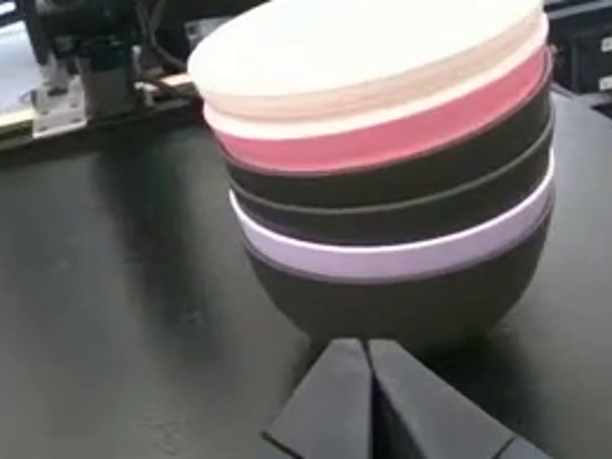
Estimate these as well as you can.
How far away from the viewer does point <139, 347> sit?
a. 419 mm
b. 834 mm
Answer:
a.
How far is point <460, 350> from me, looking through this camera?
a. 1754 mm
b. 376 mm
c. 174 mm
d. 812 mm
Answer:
b.
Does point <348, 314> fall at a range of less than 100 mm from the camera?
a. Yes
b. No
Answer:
b.
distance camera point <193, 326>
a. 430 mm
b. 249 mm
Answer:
a.
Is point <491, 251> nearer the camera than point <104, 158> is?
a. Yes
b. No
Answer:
a.
